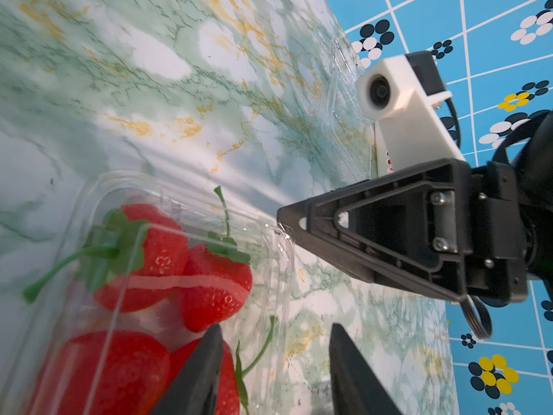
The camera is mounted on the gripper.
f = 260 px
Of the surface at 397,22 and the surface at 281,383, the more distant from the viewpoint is the surface at 397,22.
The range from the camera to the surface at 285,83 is 26 cm.
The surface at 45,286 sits 10 cm from the camera.
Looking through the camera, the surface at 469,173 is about 14 cm away.
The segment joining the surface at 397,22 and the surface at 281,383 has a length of 53 cm.
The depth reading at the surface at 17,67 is 10 cm.
